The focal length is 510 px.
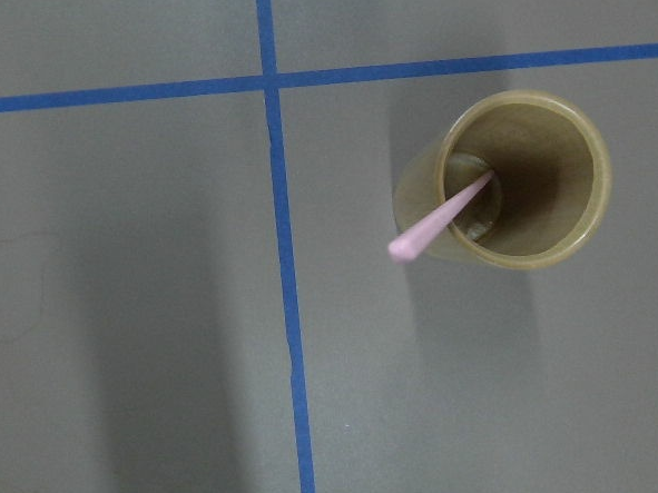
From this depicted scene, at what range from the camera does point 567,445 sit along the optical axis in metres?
0.362

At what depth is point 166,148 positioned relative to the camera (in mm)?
350

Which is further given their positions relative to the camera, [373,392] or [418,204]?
[373,392]

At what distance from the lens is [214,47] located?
34.9 centimetres

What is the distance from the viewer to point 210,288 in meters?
0.354

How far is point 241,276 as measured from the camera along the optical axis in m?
0.354

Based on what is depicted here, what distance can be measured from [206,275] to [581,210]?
0.771 feet

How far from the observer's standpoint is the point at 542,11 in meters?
0.352

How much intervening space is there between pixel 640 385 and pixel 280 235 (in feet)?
0.905

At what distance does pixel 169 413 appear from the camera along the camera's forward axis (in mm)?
356

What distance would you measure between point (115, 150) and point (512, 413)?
329 mm

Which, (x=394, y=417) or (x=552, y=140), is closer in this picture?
(x=552, y=140)

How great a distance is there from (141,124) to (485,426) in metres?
0.316

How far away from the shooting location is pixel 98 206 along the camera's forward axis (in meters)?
0.351

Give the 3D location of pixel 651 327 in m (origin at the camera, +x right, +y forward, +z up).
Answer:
(0.228, 0.360, -0.057)

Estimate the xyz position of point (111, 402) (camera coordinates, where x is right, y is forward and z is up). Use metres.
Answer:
(-0.149, 0.356, -0.107)

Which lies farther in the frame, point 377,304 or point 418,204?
point 377,304

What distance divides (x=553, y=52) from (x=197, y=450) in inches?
14.54

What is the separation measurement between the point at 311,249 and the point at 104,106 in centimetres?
17.0

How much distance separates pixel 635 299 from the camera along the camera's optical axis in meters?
0.359

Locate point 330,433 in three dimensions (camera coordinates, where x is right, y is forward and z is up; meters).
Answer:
(0.001, 0.359, -0.130)
